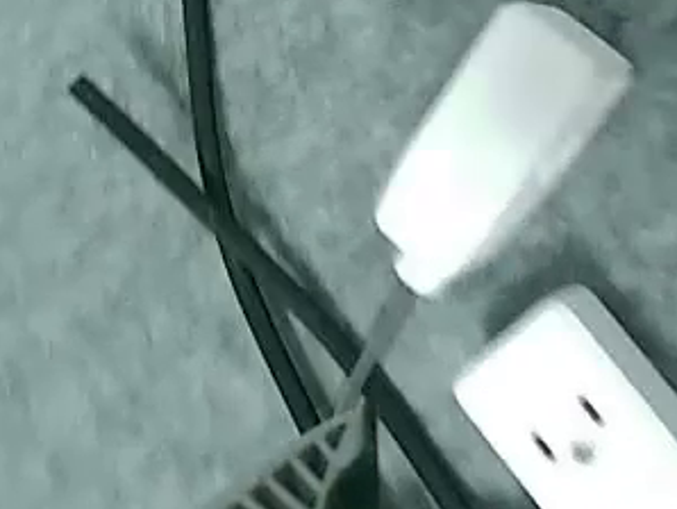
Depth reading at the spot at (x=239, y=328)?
About 0.242 m
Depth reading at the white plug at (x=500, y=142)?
About 0.191 m
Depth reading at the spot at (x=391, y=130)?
About 0.216 m
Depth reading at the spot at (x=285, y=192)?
About 0.230 m
